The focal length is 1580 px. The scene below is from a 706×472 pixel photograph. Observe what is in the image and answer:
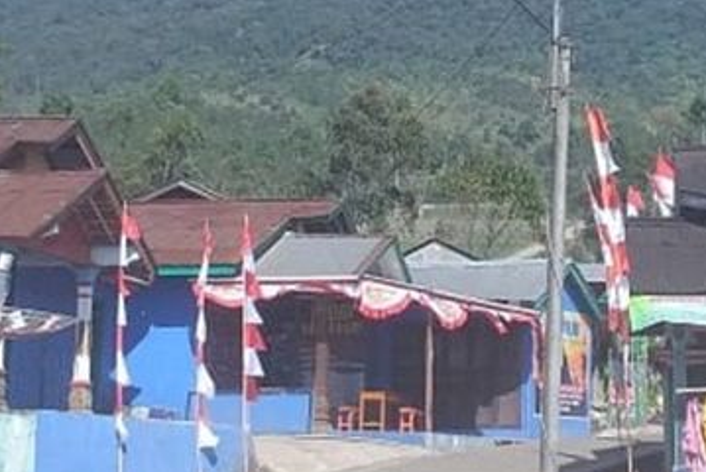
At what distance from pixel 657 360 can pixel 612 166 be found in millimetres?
10789

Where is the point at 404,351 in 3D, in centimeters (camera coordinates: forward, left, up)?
(3493, -113, -253)

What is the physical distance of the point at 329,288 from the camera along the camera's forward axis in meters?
30.0

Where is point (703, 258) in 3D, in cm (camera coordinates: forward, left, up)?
(2109, -471, -31)

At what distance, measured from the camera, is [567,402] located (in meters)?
37.6

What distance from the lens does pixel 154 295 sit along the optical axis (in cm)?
3118

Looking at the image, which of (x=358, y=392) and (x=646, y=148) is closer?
(x=358, y=392)

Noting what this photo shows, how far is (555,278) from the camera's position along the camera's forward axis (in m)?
15.7

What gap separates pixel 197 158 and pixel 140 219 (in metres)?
29.2

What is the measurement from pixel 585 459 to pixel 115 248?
8955 mm

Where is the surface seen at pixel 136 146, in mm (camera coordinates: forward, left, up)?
(68132, 9199, 3822)

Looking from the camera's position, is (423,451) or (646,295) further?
(423,451)

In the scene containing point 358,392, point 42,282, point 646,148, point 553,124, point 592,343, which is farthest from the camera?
point 646,148

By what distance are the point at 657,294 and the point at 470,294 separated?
16869 millimetres

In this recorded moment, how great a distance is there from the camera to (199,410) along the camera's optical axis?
22919mm

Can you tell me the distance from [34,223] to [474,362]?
46.6 ft

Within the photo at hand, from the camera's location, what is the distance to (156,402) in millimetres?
30575

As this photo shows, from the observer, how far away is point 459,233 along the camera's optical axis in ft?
185

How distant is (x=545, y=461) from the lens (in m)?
15.2

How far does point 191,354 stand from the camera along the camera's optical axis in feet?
102

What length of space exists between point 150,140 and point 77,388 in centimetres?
4173

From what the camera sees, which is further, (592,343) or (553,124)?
(592,343)

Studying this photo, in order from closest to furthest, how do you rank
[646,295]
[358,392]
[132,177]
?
[646,295], [358,392], [132,177]
